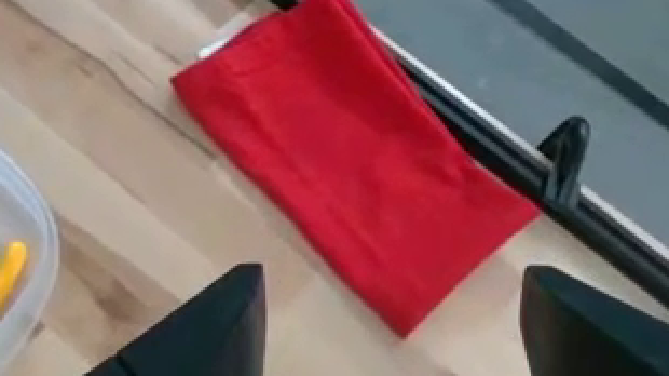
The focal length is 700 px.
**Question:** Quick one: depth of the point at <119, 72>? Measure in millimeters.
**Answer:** 467 millimeters

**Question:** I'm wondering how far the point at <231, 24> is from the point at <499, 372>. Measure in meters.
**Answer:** 0.297 meters

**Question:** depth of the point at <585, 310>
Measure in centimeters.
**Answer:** 8.8 centimeters

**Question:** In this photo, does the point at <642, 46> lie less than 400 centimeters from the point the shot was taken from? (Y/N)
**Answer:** Y

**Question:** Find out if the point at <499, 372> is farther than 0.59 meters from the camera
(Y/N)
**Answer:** N

